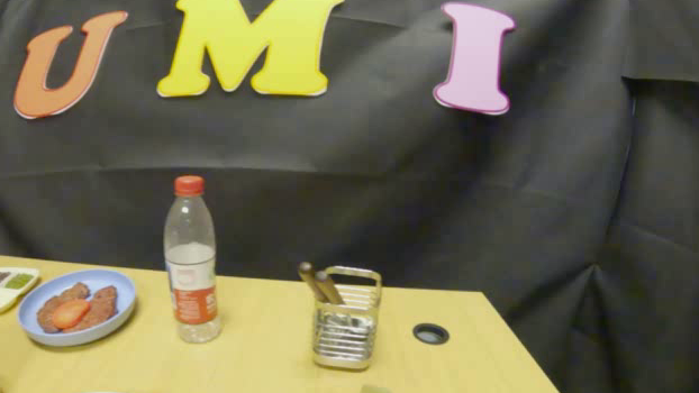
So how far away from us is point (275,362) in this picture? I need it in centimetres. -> about 39.3 cm
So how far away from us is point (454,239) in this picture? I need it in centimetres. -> about 78.2 cm
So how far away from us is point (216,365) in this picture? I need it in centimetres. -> about 36.7 cm
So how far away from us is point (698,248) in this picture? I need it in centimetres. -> about 45.4 cm
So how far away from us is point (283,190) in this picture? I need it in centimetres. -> about 72.7 cm
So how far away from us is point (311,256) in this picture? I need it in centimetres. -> about 76.0 cm
